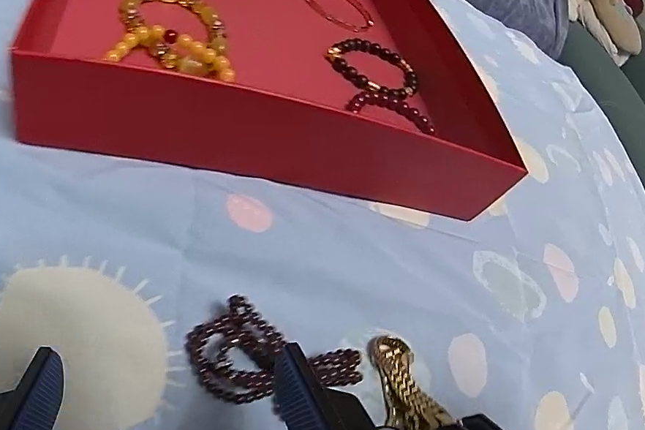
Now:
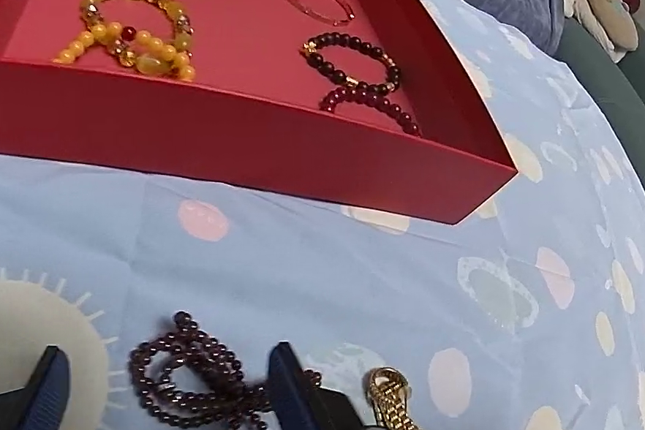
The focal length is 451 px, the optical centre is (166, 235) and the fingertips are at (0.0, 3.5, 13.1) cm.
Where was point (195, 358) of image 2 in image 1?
[246, 339]
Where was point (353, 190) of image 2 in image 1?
[379, 187]
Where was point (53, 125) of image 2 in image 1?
[110, 121]
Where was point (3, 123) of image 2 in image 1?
[60, 118]
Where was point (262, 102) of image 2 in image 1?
[296, 102]
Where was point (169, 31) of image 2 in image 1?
[204, 35]
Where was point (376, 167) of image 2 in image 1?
[399, 165]
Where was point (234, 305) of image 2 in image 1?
[279, 291]
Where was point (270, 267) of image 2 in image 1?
[309, 256]
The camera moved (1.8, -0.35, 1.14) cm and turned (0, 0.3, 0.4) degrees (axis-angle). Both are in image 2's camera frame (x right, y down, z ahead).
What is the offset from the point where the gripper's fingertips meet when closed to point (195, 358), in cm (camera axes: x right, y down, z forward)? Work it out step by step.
Match in image 1: (246, 339)
Lens distortion: small
Without the rotation = (246, 339) rotated by (0, -0.3, -0.4) degrees = (244, 338)
Shift in x = 244 - 195 = 49 px
Pixels from centre = 244 - 166 = 78 px
Depth = (focal length * move right - pixels from centre * move ahead) / shift = (451 * 1.8 - 78 * 1.14) / 49 = (811.8 - 88.92) / 49 = 722.88 / 49 = 14.8 cm
Right of the camera ≈ 1.0 cm
Down from the camera ≈ 4.2 cm
From the fingertips = (right, down, depth) - fingertips = (1.0, 4.2, 14.8) - (0.0, 3.5, 13.1) = (1.0, 0.7, 1.7) cm
Between the fingers? maybe
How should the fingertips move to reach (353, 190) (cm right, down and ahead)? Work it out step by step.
Match in image 1: (379, 187)
Lens distortion: too large to triangulate
Estimated depth ≈ 17.9 cm
Right of the camera ≈ 7.9 cm
Down from the camera ≈ -1.9 cm
From the fingertips = (right, down, depth) - fingertips = (7.9, -1.9, 17.9) - (0.0, 3.5, 13.1) = (7.9, -5.4, 4.8) cm
Between the fingers? no
